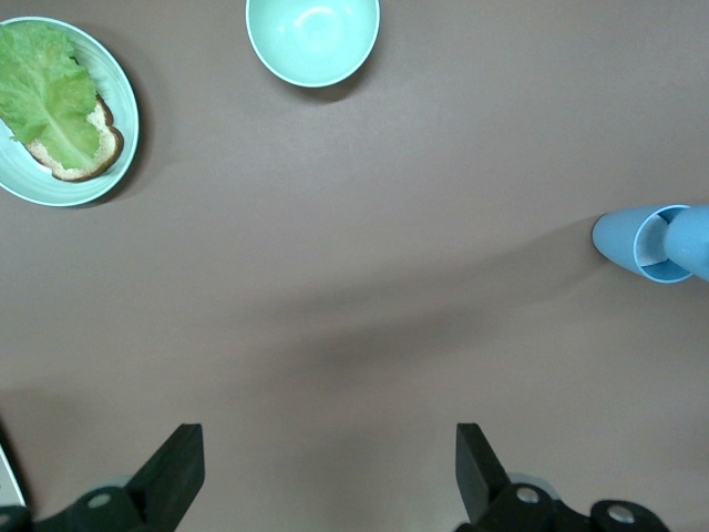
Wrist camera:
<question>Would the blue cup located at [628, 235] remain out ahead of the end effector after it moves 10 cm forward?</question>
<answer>yes</answer>
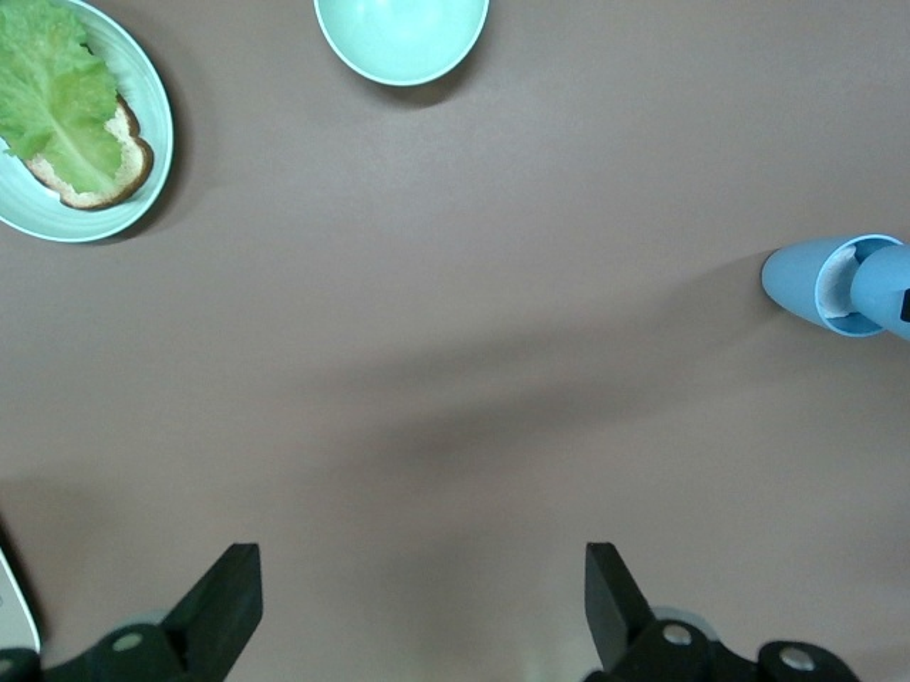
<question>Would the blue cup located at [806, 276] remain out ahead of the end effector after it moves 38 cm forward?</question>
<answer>no</answer>
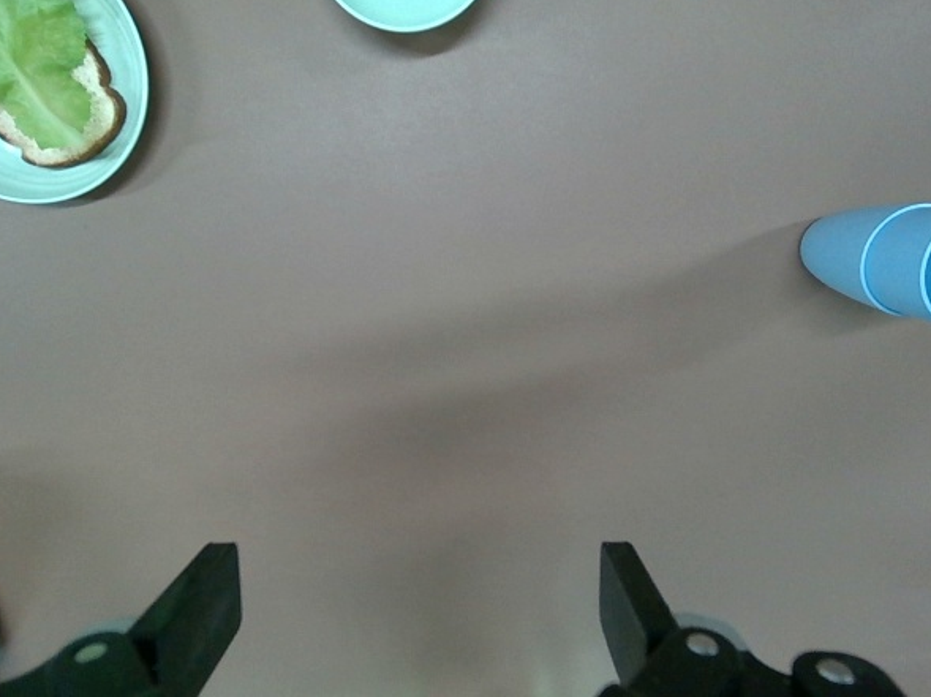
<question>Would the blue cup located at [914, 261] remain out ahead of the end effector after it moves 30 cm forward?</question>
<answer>no</answer>
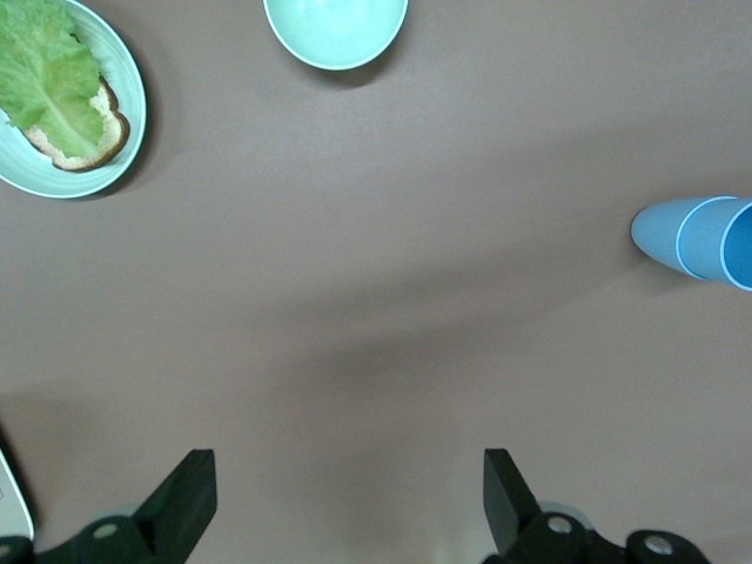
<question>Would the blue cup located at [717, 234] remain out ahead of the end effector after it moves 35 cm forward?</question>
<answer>no</answer>
